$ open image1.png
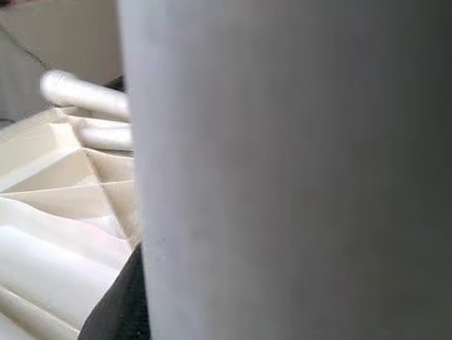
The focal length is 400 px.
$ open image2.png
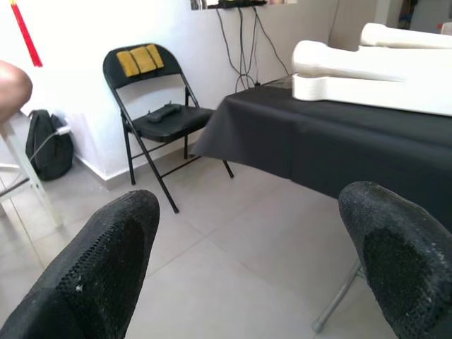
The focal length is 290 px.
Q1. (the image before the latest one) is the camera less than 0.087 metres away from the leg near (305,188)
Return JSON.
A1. {"answer": true}

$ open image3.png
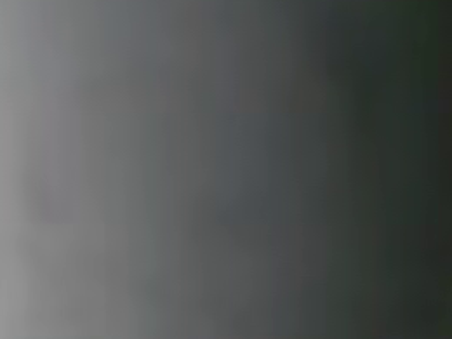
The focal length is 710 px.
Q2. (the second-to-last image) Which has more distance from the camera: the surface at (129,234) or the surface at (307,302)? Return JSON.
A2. {"answer": "surface at (307,302)"}

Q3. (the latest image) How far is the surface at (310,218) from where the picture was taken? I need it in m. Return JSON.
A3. {"answer_m": 0.049}

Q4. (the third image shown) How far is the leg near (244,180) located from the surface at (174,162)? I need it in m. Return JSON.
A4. {"answer_m": 0.005}

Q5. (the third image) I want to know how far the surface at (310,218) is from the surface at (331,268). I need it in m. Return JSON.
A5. {"answer_m": 0.004}

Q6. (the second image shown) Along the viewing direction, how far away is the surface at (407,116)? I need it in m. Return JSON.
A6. {"answer_m": 0.427}

